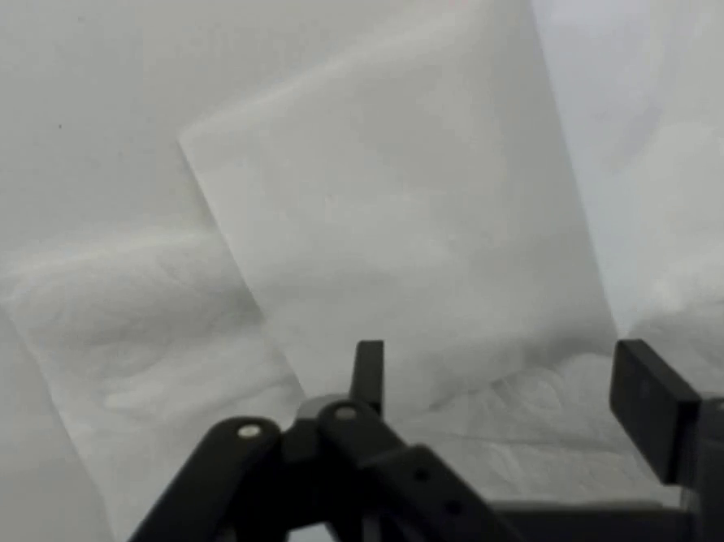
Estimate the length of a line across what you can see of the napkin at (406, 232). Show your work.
Real span ~ 13.0 cm
Edge pixels: (346, 49), (459, 392)
Apparent span = sqrt((459 - 346)**2 + (392 - 49)**2) = 361 px
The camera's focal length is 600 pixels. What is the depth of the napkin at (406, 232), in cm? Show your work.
Depth = focal length * real span / apparent span = 600 * 13.0 / 361 = 21.6 cm
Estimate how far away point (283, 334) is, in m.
0.218
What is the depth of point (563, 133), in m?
0.200
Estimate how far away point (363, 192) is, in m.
0.202
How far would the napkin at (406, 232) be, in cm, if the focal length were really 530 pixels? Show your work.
Depth = focal length * real span / apparent span = 530 * 13.0 / 361 = 19.1 cm
